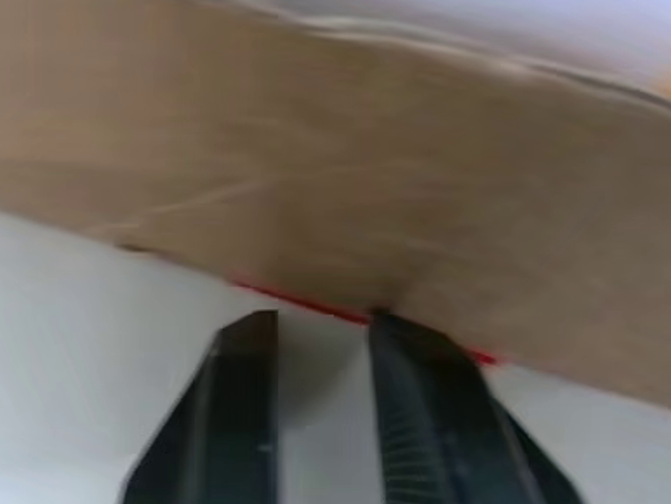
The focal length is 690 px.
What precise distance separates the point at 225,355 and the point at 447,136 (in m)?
0.033

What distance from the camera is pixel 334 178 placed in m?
0.062

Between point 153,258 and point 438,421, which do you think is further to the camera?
point 153,258

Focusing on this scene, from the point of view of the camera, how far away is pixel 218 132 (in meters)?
0.059

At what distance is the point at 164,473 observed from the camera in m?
0.064

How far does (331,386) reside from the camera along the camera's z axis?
9.7 cm

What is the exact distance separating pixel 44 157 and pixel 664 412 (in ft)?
0.325

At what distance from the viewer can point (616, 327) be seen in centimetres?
8.2

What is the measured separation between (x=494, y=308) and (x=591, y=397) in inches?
1.44

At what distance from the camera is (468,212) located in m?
0.064

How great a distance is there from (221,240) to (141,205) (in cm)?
1.0

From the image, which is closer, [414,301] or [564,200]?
[564,200]

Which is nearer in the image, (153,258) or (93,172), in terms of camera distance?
(93,172)

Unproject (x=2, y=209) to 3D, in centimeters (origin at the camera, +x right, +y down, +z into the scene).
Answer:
(-4.8, -0.6, 9.6)

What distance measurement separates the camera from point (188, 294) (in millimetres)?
98

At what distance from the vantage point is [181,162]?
6.5 centimetres

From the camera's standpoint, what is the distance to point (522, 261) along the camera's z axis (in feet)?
0.232

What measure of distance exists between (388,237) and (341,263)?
0.43 inches

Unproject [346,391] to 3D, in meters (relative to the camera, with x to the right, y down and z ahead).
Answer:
(0.002, 0.020, 0.097)

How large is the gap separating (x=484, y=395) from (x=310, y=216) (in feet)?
0.084

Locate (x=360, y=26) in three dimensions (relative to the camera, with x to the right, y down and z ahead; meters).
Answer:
(0.002, -0.016, 0.049)
